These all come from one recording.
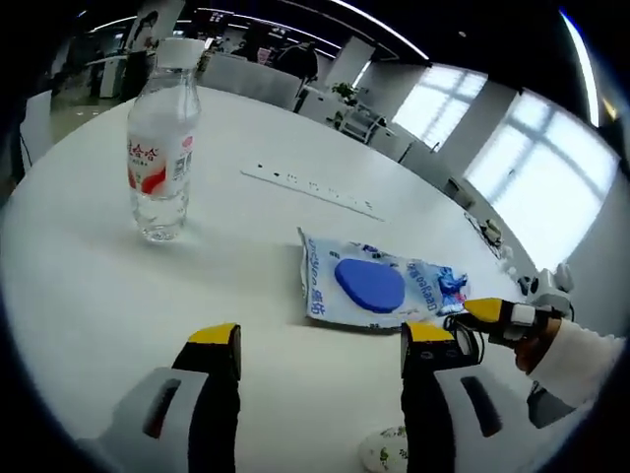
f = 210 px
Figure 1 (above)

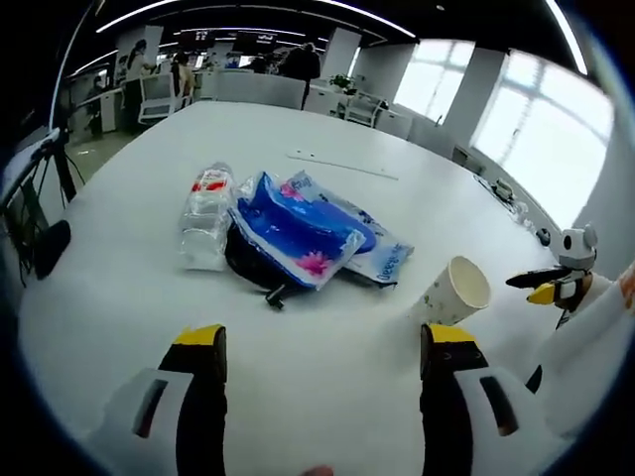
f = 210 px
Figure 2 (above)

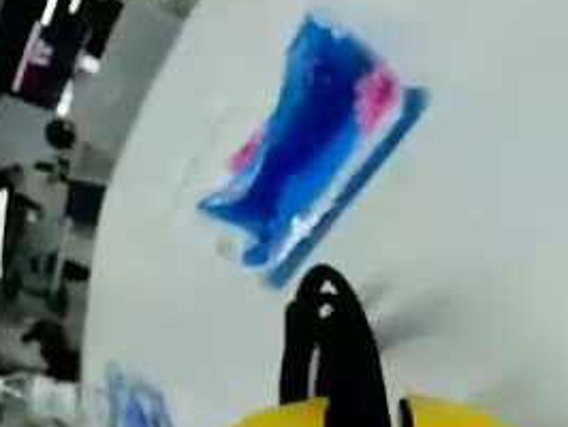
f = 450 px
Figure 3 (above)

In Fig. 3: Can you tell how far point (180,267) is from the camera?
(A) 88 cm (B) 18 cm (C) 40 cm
C

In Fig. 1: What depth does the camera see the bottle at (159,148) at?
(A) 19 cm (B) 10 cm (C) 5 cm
B

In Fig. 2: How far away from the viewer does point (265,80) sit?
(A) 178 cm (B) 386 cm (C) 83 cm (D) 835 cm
C

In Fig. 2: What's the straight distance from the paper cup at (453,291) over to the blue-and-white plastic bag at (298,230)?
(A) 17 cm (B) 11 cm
A

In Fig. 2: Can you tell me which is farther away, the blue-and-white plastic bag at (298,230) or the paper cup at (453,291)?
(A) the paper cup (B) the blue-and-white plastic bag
B

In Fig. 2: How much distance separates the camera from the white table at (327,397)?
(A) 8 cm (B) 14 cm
B

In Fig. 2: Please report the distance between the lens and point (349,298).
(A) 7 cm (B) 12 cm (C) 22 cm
C

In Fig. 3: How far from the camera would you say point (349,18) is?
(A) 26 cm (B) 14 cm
A

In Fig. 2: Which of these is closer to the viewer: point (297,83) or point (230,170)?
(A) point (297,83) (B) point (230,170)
B

